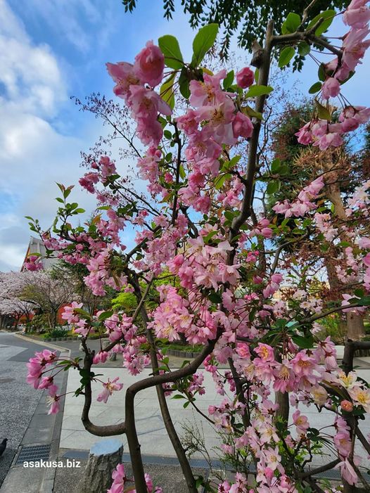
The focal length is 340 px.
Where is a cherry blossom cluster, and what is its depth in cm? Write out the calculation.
Position in the image: (142, 91)
Edges: (137, 55), (150, 143)
Size in the image = sqrt((150 - 137)**2 + (143 - 55)**2) = 89 px
True size ~ 8.1 cm
Distance = focal length * true size / size in the image = 340 * 8.1 / 89 = 30.9 cm
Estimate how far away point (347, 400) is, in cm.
45.1
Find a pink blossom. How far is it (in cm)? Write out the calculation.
Position in the image: (150, 65)
Edges: (150, 41), (150, 85)
Size in the image = 85 - 41 = 44 px
True size ~ 3.9 cm
Distance = focal length * true size / size in the image = 340 * 3.9 / 44 = 30.1 cm
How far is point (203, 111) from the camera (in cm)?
31.8
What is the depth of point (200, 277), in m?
0.432
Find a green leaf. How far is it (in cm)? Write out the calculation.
Position in the image: (203, 43)
Edges: (192, 65), (213, 24)
Size in the image = sqrt((213 - 192)**2 + (65 - 24)**2) = 46 px
True size ~ 4.4 cm
Distance = focal length * true size / size in the image = 340 * 4.4 / 46 = 32.5 cm
